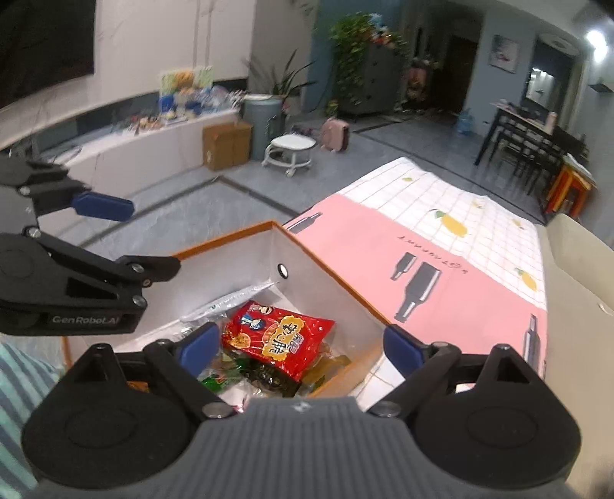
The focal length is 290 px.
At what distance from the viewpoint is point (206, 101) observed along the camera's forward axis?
1529 millimetres

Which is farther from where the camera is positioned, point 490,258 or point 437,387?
point 490,258

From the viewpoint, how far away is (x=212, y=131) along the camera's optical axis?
4.861 feet

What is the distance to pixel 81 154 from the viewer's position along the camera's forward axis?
1.040 meters

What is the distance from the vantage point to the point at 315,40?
2.076 metres

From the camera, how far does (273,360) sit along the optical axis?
0.283 metres

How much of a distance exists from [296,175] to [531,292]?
4.570ft

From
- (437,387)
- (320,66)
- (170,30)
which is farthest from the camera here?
(320,66)

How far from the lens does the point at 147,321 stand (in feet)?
1.051

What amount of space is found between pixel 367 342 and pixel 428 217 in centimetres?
48.3

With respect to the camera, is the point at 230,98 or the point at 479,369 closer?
the point at 479,369

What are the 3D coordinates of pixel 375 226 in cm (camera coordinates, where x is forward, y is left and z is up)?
(60.3, -15.8, 7.2)

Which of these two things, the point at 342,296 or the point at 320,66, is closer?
the point at 342,296

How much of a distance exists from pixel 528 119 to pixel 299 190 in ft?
8.796

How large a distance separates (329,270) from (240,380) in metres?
0.161

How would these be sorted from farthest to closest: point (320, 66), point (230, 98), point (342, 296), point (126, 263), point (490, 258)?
point (320, 66)
point (230, 98)
point (490, 258)
point (342, 296)
point (126, 263)

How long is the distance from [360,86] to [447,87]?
120.51 inches

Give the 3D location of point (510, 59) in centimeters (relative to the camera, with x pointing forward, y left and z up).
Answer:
(272.1, -324.2, 310.9)

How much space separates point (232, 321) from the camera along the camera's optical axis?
332 millimetres

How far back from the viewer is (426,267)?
52.0 cm

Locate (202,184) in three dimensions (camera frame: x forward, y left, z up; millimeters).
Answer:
(1461, 540, 406)

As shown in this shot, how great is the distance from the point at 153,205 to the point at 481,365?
57.91 inches

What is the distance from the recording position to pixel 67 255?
3.72 inches
